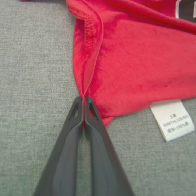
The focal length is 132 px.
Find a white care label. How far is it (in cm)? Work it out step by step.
Position in the image: (172, 119)
Edge pixels: (164, 100), (181, 136)
Apparent size = sqrt((181 - 164)^2 + (136 - 100)^2) = 40 px
Real size ≈ 2.9 cm
Distance from the camera = focal length * real size / apparent size = 132 * 2.9 / 40 = 9.6 cm
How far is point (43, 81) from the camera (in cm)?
11.0
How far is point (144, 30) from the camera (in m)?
0.131
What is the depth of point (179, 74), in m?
0.111
